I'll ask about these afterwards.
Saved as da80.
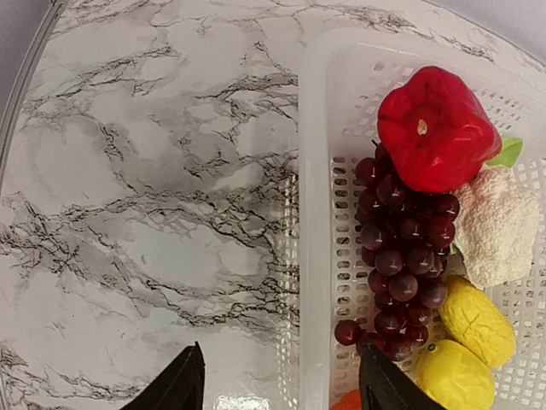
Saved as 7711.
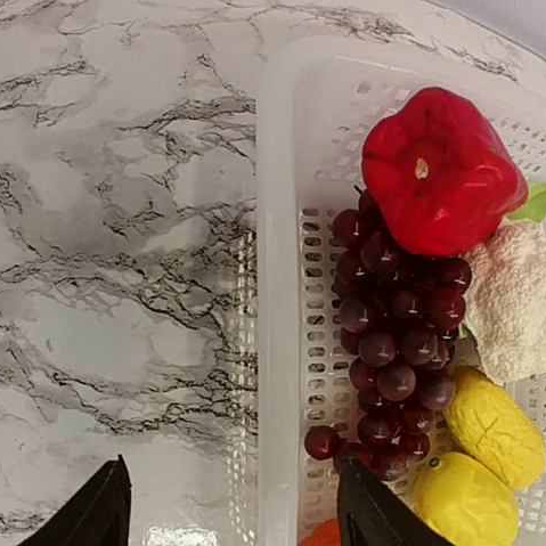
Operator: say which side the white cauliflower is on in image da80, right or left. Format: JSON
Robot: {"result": "right"}
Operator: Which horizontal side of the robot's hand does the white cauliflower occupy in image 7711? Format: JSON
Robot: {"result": "right"}
